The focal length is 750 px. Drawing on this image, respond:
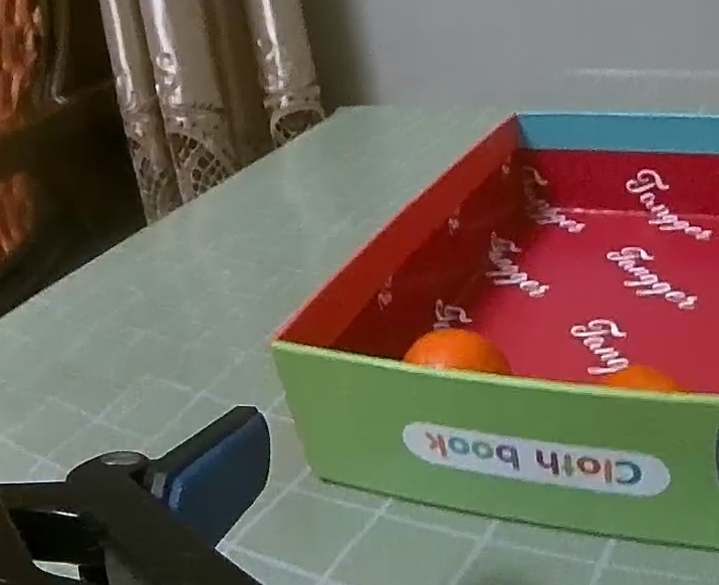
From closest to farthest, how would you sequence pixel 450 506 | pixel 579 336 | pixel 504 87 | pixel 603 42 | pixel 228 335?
pixel 450 506, pixel 579 336, pixel 228 335, pixel 603 42, pixel 504 87

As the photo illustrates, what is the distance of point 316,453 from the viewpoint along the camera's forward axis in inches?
10.02

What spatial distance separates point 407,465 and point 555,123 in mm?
243

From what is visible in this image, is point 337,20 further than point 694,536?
Yes

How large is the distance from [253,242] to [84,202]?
17.70 inches

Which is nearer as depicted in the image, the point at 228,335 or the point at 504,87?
the point at 228,335

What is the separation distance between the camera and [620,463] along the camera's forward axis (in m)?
0.19

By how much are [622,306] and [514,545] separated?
0.480 ft

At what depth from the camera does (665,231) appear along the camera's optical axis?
14.69 inches

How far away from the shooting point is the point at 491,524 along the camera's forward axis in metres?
0.23

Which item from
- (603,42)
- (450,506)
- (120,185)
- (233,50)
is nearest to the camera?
(450,506)

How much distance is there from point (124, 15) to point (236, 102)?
0.517ft

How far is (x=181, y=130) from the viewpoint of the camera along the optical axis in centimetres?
74.3

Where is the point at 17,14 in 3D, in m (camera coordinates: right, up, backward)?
(-0.439, 0.328, -0.824)

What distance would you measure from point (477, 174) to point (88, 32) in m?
0.63

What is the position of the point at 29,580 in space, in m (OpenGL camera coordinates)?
(-0.036, -0.030, -0.070)

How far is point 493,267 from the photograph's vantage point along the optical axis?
377 millimetres

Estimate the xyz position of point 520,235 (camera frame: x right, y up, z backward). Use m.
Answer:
(0.087, 0.031, -0.403)

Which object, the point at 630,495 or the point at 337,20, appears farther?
the point at 337,20

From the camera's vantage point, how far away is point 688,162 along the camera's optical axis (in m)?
0.37

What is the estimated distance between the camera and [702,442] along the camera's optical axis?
17.5 centimetres

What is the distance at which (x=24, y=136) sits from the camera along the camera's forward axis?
2.401 ft

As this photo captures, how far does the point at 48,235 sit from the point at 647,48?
0.69 metres
